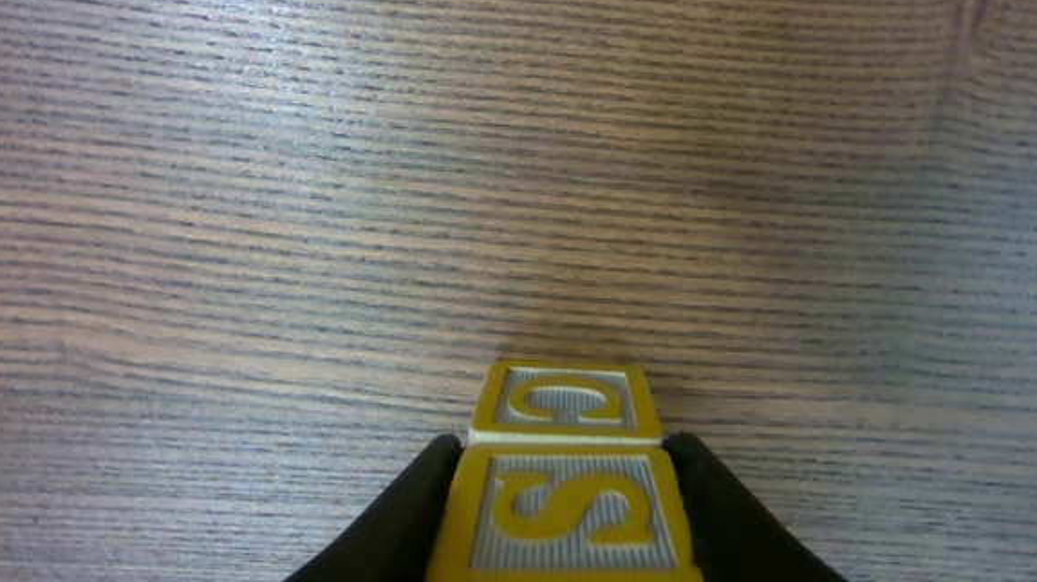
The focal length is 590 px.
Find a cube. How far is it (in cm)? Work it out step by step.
Position in the image: (550, 403)
Opposite edges: (479, 402), (653, 404)
Span in pixels = √((653 − 479)² + (404 − 402)²) = 174 px
Physical span ≈ 2.9 cm
Depth = focal length × physical span ÷ span in pixels = 590 × 2.9 ÷ 174 = 9.8 cm
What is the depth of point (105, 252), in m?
0.113
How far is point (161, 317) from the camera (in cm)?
11.5
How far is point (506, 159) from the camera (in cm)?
10.9
